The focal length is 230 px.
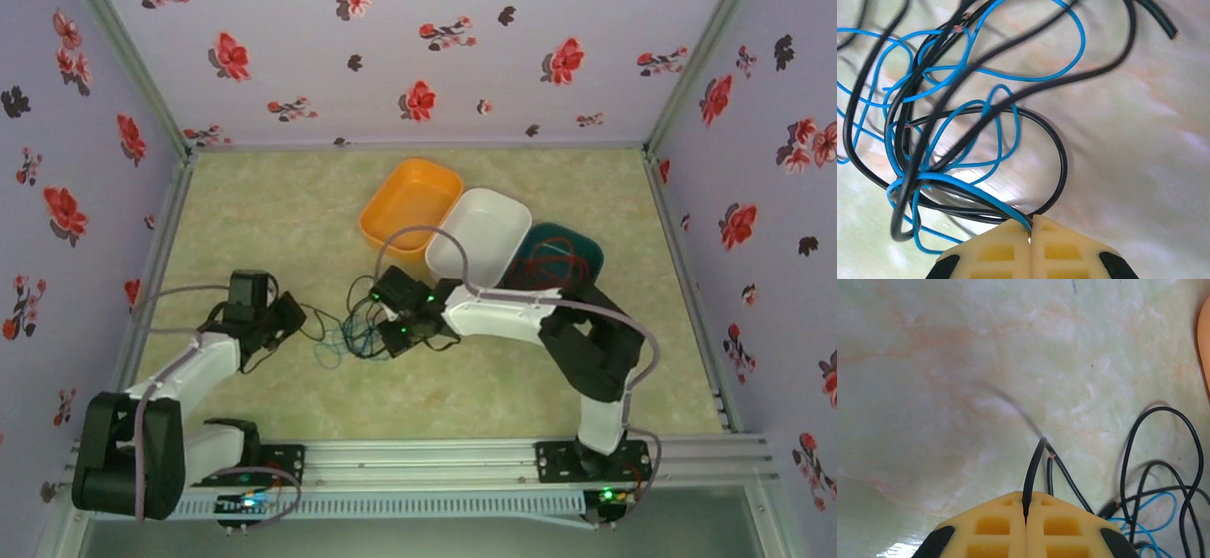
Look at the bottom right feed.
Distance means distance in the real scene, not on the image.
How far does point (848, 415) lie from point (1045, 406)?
93mm

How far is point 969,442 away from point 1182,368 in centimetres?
20.2

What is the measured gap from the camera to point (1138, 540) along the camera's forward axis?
0.610ft

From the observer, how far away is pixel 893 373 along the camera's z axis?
3.71 inches

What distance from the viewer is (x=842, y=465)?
0.087 metres

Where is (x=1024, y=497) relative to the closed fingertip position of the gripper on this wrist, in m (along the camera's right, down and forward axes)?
(-0.001, -0.001, -0.013)

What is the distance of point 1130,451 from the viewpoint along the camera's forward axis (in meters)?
0.172

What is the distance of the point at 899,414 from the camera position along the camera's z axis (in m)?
0.096

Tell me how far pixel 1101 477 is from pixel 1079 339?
95 mm

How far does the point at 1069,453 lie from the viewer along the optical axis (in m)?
0.144

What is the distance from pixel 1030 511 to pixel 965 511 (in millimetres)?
21

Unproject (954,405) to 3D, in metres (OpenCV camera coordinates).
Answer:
(-0.032, -0.006, 0.107)

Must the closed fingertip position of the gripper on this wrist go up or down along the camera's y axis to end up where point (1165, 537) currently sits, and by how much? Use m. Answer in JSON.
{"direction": "down", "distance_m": 0.080}

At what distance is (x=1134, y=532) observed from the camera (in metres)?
0.181

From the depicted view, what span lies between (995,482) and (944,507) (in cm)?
2.7

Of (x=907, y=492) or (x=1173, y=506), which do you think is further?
(x=1173, y=506)

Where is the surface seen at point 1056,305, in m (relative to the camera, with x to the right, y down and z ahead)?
(0.020, -0.066, 0.133)

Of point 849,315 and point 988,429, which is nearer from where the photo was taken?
point 849,315

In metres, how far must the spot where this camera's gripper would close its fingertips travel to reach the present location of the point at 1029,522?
0.028

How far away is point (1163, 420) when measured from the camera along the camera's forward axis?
0.195 meters

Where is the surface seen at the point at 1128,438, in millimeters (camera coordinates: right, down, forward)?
(80, 15, 173)

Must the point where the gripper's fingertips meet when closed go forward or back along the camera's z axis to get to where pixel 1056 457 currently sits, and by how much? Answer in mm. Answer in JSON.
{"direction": "forward", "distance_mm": 43}

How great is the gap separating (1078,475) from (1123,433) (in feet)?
0.166

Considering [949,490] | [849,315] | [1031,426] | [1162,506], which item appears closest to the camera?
[849,315]

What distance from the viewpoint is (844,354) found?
8.6 cm

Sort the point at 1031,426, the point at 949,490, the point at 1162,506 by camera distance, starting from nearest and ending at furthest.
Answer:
the point at 949,490
the point at 1031,426
the point at 1162,506

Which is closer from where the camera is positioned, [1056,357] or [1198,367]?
[1056,357]
